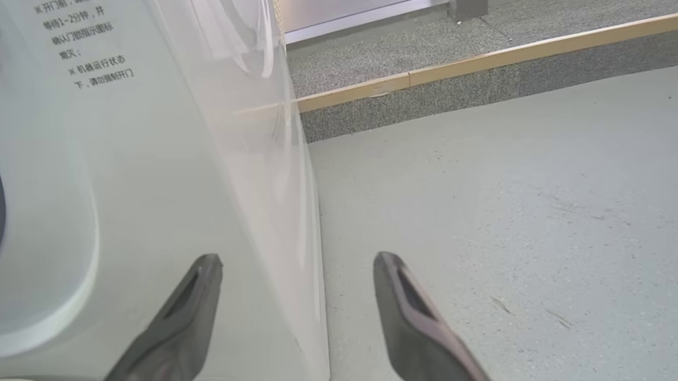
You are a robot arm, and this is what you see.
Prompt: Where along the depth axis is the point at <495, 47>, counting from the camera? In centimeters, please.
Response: 89.2

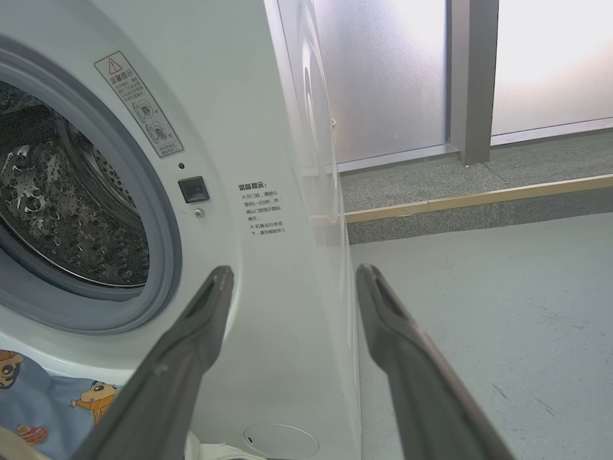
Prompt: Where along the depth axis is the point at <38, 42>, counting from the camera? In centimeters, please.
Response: 21.5

